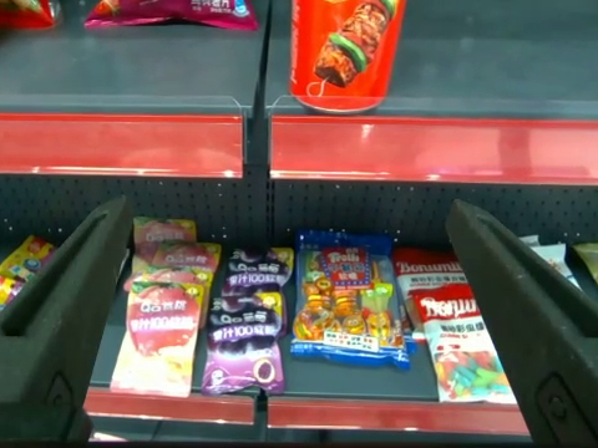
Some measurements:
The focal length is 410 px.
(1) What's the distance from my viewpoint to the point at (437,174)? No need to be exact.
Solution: ~27 cm
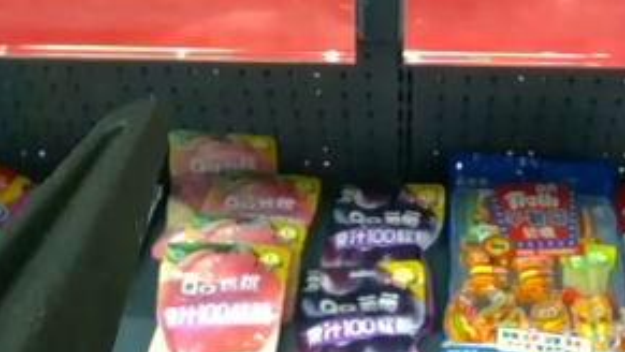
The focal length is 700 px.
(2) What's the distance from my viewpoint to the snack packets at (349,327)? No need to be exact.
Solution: ~59 cm
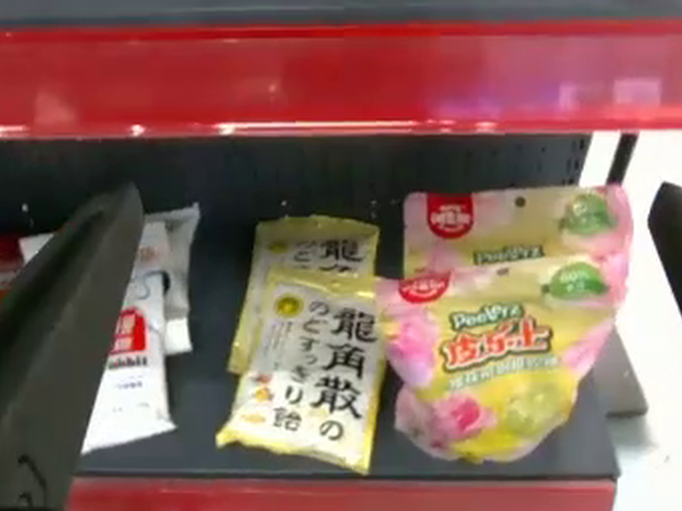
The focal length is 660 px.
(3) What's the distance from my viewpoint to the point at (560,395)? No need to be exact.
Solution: ~52 cm
